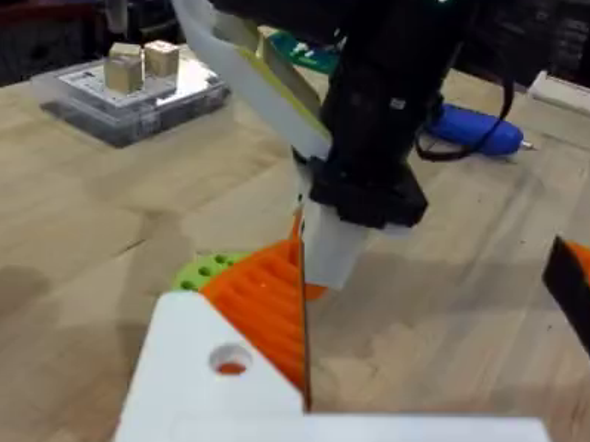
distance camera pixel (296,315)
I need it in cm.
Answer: About 12.3 cm
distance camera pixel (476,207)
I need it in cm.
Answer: About 57.6 cm
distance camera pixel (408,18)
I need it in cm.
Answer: About 25.3 cm
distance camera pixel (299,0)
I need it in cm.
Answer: About 25.4 cm
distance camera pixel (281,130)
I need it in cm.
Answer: About 29.3 cm
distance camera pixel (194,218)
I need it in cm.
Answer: About 47.9 cm
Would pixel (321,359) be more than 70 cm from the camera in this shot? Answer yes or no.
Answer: No
